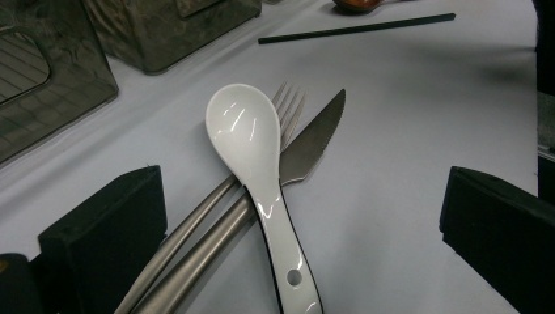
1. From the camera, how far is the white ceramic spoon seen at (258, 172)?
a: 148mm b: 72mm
a
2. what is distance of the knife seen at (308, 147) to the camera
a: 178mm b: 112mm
a
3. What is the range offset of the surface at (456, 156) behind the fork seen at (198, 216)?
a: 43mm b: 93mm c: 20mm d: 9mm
a
